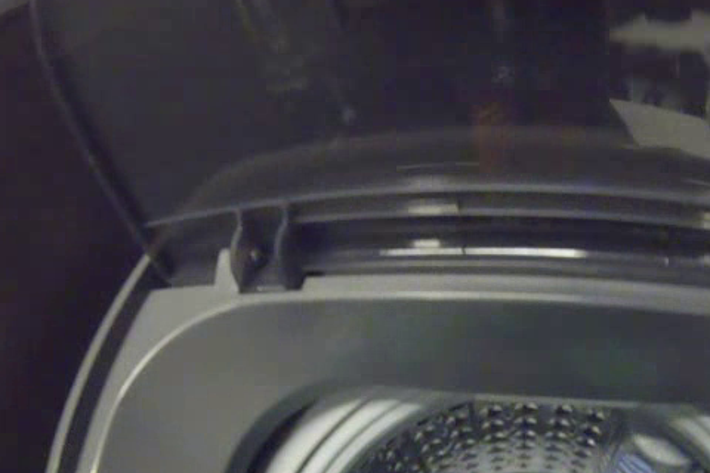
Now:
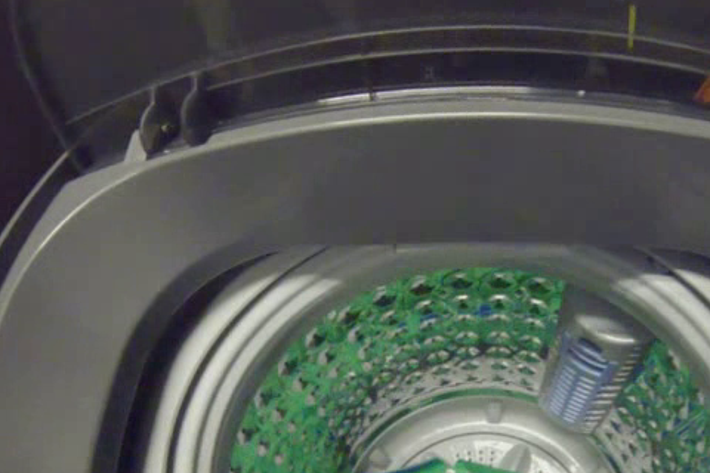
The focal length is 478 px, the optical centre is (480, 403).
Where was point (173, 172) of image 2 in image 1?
[267, 312]
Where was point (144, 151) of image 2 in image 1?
[235, 280]
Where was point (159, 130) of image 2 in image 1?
[248, 257]
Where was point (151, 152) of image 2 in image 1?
[243, 284]
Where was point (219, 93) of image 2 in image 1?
[309, 227]
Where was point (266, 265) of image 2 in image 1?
[354, 390]
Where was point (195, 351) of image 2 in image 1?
[288, 463]
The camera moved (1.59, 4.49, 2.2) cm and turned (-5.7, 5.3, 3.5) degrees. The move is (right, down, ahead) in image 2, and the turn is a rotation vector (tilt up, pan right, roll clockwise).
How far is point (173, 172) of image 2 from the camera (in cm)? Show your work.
Same point in image 1: (267, 312)
Lens distortion: too large to triangulate
Depth ≈ 11.5 cm
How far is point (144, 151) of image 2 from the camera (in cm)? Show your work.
Same point in image 1: (235, 280)
Lens distortion: too large to triangulate
Depth ≈ 11.2 cm
